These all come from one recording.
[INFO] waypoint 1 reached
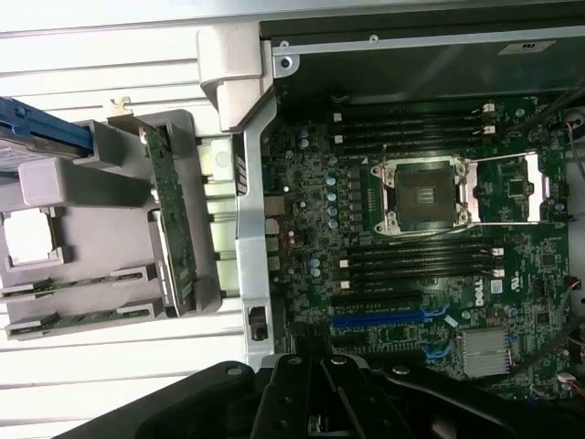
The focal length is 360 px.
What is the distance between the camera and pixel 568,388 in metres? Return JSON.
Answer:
{"result_m": 0.362}
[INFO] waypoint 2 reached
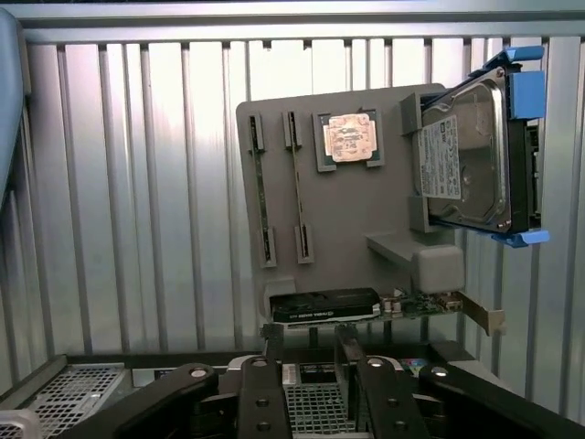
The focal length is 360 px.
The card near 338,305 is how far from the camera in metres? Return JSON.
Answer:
{"result_m": 0.300}
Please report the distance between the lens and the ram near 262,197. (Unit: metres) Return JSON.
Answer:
{"result_m": 0.346}
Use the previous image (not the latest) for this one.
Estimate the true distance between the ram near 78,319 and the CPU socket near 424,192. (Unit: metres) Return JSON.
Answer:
{"result_m": 0.363}
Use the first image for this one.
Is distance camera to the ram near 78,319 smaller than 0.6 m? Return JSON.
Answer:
{"result": true}
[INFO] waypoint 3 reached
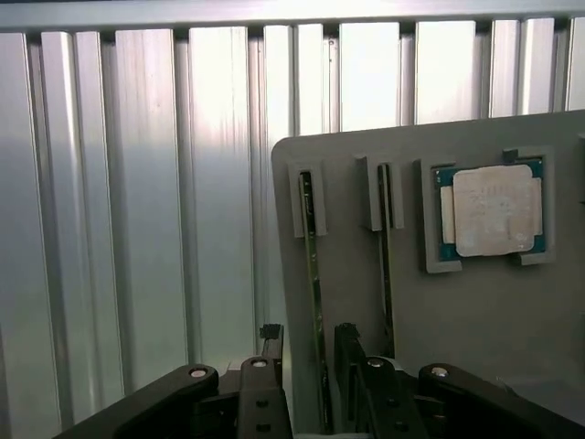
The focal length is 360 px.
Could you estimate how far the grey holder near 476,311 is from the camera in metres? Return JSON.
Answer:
{"result_m": 0.192}
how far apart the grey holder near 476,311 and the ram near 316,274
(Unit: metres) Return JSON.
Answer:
{"result_m": 0.090}
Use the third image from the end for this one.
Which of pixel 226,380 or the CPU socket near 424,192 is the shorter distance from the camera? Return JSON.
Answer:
{"result": "pixel 226,380"}
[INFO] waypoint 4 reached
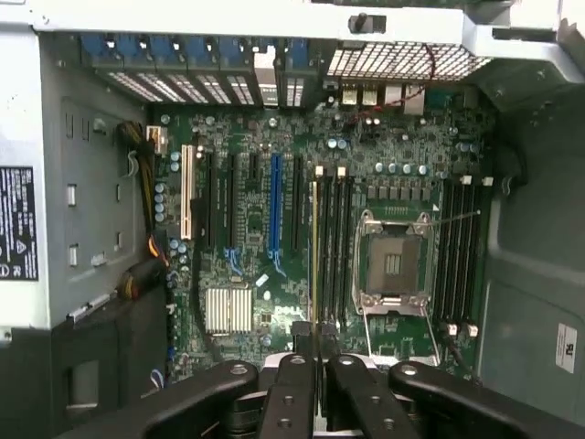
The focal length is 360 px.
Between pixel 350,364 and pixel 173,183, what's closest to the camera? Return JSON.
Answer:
{"result": "pixel 350,364"}
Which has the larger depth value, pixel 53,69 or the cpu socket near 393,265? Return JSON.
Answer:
{"result": "cpu socket near 393,265"}
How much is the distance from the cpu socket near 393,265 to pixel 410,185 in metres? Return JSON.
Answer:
{"result_m": 0.079}
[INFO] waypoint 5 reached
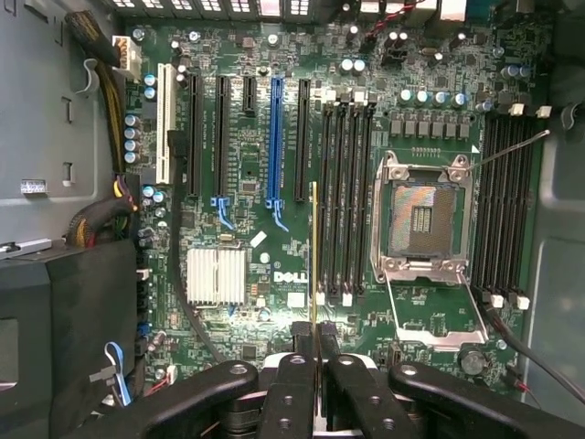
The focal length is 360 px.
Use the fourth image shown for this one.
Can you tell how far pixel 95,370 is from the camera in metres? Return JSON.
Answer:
{"result_m": 0.227}
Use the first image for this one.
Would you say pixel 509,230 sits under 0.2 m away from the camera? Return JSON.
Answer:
{"result": false}
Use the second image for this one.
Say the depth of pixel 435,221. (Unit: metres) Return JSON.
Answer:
{"result_m": 0.323}
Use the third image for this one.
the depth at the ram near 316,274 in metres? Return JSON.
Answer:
{"result_m": 0.186}
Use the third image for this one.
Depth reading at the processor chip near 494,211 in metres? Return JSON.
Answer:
{"result_m": 0.174}
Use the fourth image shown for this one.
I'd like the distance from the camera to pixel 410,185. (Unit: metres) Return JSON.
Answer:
{"result_m": 0.343}
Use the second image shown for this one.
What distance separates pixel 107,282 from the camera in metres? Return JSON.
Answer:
{"result_m": 0.368}
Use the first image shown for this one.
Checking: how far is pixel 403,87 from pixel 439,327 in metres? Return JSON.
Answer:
{"result_m": 0.233}
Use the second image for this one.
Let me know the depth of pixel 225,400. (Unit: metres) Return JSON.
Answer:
{"result_m": 0.096}
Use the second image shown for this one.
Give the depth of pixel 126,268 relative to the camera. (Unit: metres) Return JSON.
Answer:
{"result_m": 0.368}
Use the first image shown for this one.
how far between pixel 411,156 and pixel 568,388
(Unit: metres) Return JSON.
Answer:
{"result_m": 0.285}
